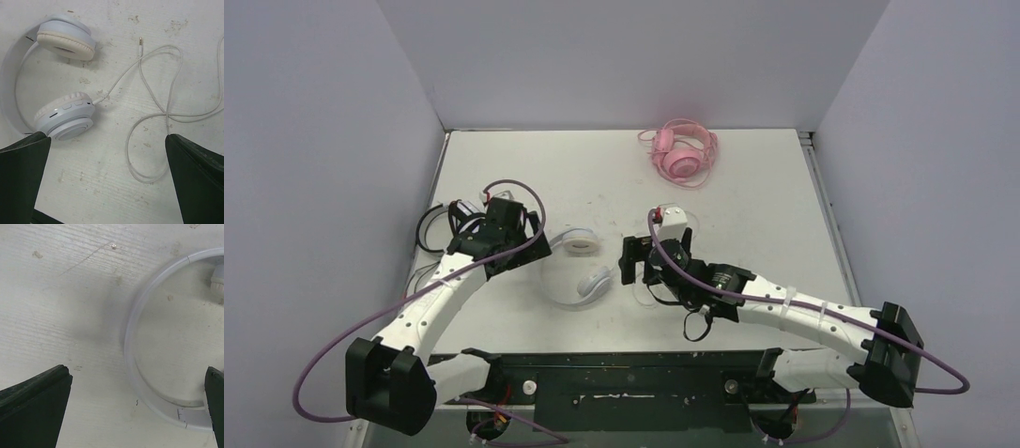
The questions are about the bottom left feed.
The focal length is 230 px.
(1) What is the projected distance from the fingertips to the headband at 130,346 along the approach direction in inches? No need to be exact. Use a full sentence.
Solution: Along the tool axis, the headband at 130,346 sits beyond the tool tip by 3 inches.
(2) If the jaws kept going straight ahead, would they pass within 1.5 inches of the headband at 130,346? Return a boolean.
Solution: False
